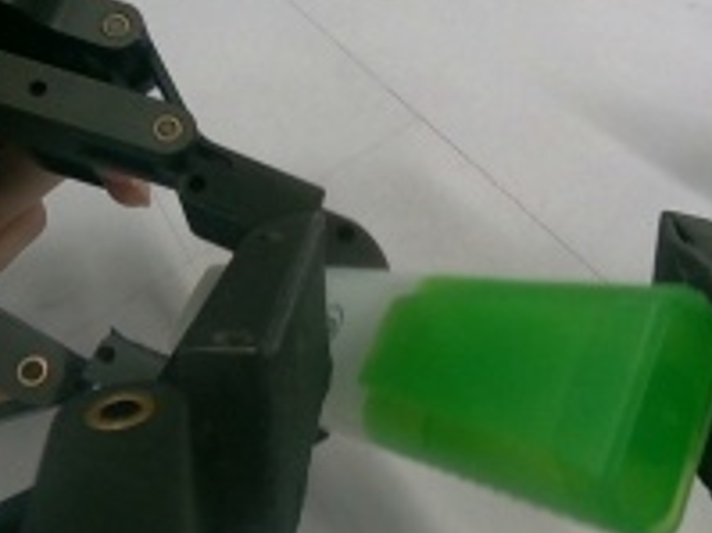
> Tell me how far into the scene the bright green cap at (534,398) sits, measured from the camera.
7.8 centimetres
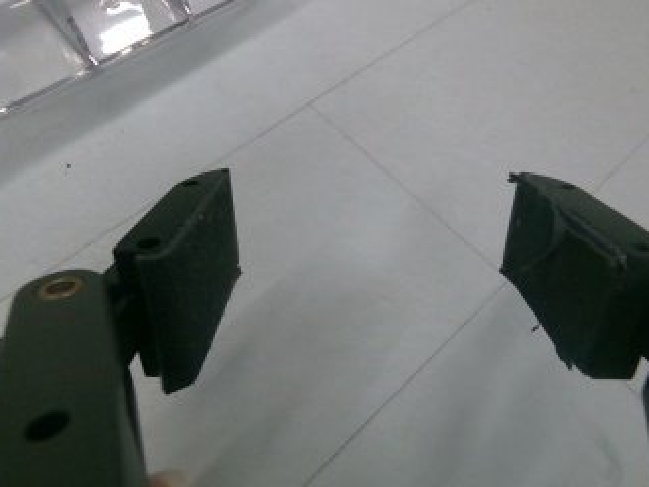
> Tell me how far into the scene the organiser at (25,61) sits, measured from the camera.
17.2 centimetres
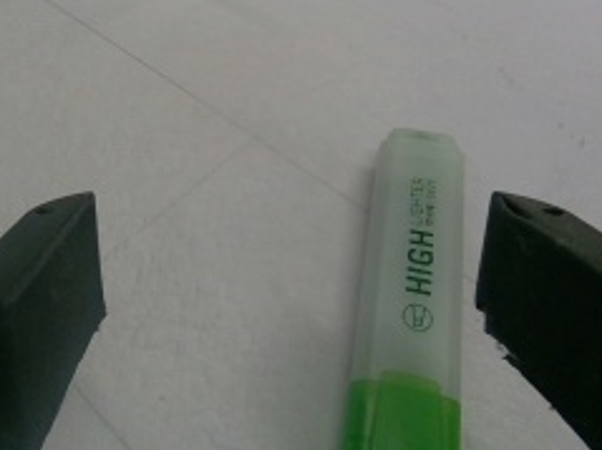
> Tell me how far into the scene the green highlighter at (406,323) sits, measured from the camera.
13.6 centimetres
